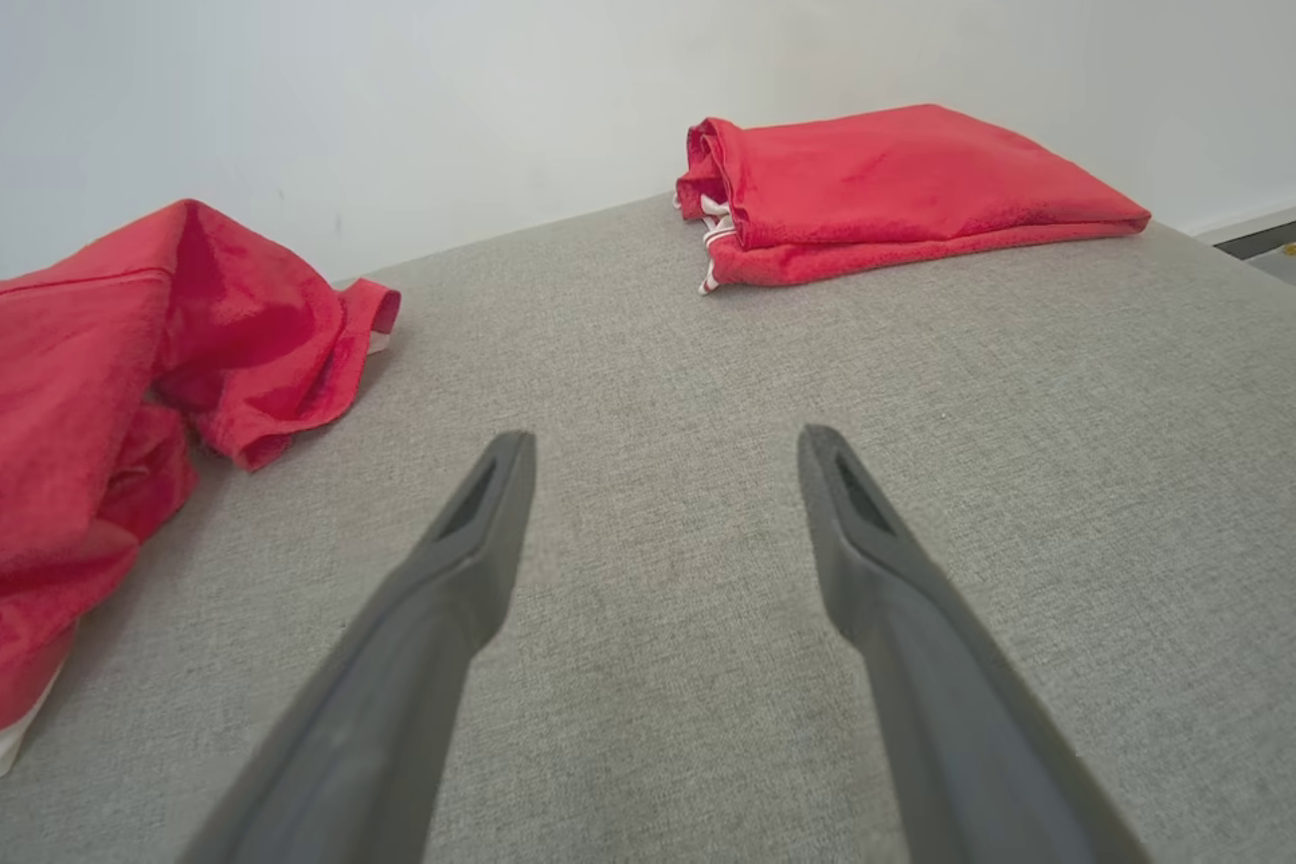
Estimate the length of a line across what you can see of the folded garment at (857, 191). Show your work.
True span ≈ 21.9 cm
Endpoints: (679, 207), (1088, 172)
Apparent span = sqrt((1088 - 679)^2 + (207 - 172)^2) = 410 px
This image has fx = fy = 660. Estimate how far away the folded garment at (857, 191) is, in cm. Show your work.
Distance from the camera = focal length * true span / apparent span = 660 * 21.9 / 410 = 35.3 cm
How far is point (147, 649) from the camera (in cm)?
20.3
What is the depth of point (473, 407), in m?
0.271
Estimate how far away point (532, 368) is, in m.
0.287
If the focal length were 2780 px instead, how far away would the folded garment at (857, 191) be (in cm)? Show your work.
Distance from the camera = focal length * true span / apparent span = 2780 * 21.9 / 410 = 148.5 cm
